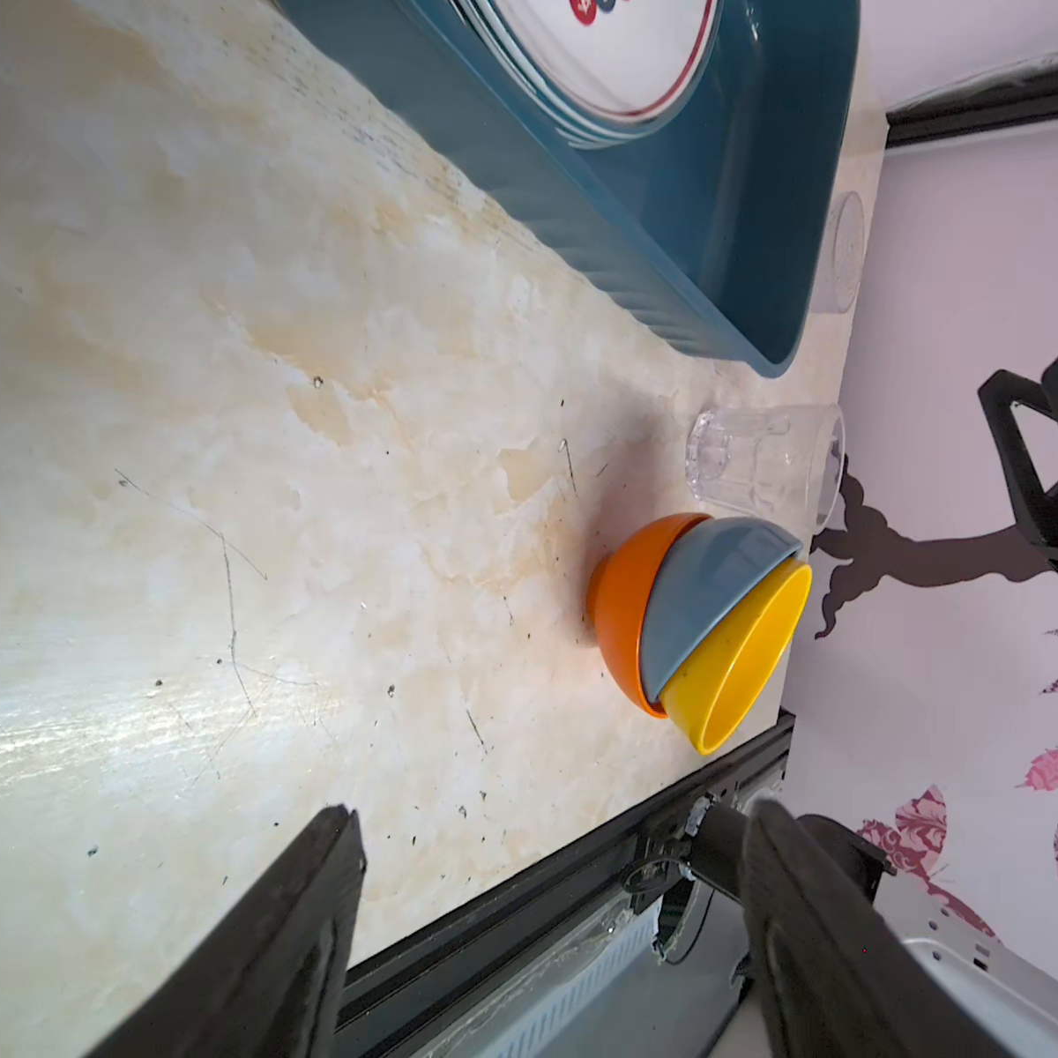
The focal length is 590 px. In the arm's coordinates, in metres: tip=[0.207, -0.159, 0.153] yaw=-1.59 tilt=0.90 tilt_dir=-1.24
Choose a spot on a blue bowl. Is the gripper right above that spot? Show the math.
Blue bowl: pixel (727, 553)
Going straight down, the gripper lands at: (184, 616)
Gap right in the image: about 0.215 m
Gap up in the image: about -0.011 m, ignoring height (the point only appears above the landing spot because of the viewpoint)
Image right, in the arm's axes = (cos(yaw), sin(yaw)) = (cos(-1.59), sin(-1.59)) = (-0.019, -1.000)
Image up, in the arm's axes = (-sin(yaw), cos(yaw)) = (1.000, -0.019)
Move = gap right * image right + gap up * image up = 0.215 * (-0.019, -1.000) + (-0.011) * (1.000, -0.019) = (-0.015, -0.215) m
Target = tip + move = (0.207, -0.159) + (-0.015, -0.215) = (0.192, -0.374) m
Distance to move = sqrt((-0.015)^2 + (-0.215)^2) = 0.216 m
Lined up (within 0.02 m)? 0.216 >= 0.02, so no
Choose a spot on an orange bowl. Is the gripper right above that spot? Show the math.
Orange bowl: pixel (622, 582)
Going straight down, the gripper lands at: (184, 616)
Gap right in the image: about 0.203 m
Gap up in the image: about -0.032 m, ignoring height (the point only appears above the landing spot because of the viewpoint)
Image right, in the arm's axes = (cos(yaw), sin(yaw)) = (cos(-1.59), sin(-1.59)) = (-0.019, -1.000)
Image up, in the arm's axes = (-sin(yaw), cos(yaw)) = (1.000, -0.019)
Move = gap right * image right + gap up * image up = 0.203 * (-0.019, -1.000) + (-0.032) * (1.000, -0.019) = (-0.036, -0.202) m
Target = tip + move = (0.207, -0.159) + (-0.036, -0.202) = (0.171, -0.361) m
Distance to move = sqrt((-0.036)^2 + (-0.202)^2) = 0.205 m
Lined up (within 0.02 m)? 0.205 >= 0.02, so no
